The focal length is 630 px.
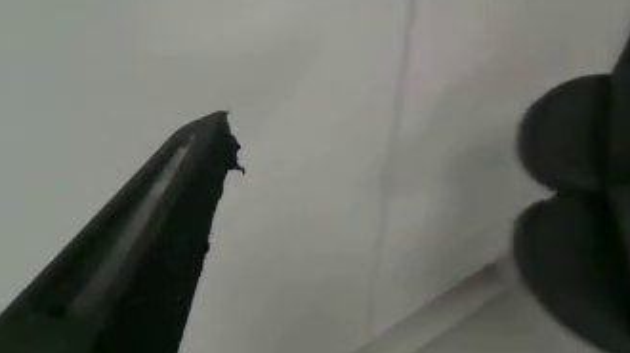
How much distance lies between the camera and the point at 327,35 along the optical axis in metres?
0.202

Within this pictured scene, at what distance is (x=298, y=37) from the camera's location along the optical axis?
7.58 inches

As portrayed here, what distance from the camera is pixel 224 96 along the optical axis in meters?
0.188

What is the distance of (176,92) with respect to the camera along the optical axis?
0.180 m

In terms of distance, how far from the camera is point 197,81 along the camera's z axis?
0.588 ft

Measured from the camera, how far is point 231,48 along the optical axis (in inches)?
7.06
